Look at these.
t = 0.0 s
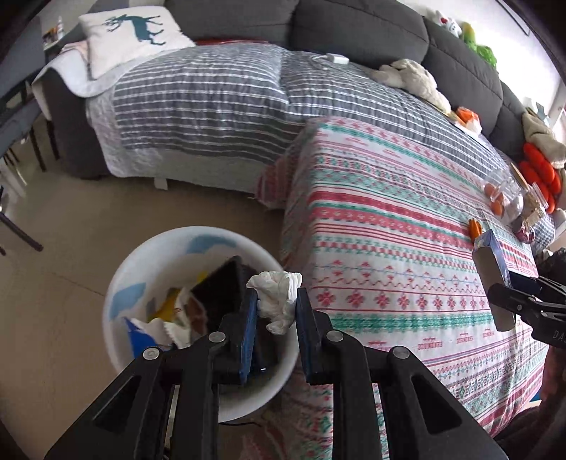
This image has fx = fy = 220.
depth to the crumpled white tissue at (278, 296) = 113 millimetres
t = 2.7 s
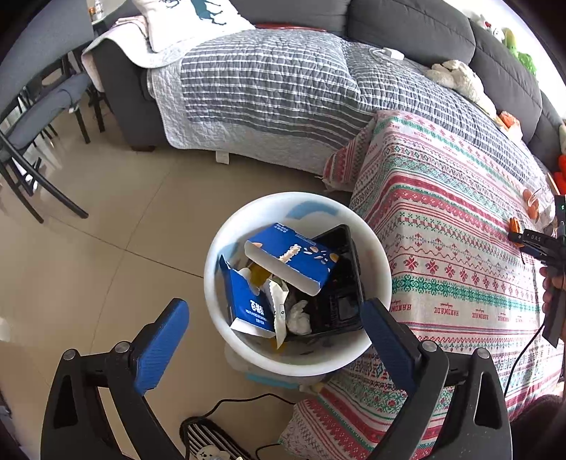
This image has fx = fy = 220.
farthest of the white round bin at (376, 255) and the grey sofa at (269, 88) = the grey sofa
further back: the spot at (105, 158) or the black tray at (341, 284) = the spot at (105, 158)
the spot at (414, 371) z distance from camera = 54 millimetres
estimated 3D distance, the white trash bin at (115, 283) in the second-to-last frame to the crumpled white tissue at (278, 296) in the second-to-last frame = 160 millimetres
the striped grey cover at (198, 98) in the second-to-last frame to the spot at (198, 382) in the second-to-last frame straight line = 466 millimetres
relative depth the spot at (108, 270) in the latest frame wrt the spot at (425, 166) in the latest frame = 188 millimetres
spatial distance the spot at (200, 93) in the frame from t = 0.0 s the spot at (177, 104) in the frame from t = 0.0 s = 60 millimetres
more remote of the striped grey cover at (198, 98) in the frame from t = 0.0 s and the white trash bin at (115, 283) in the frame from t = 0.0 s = the striped grey cover
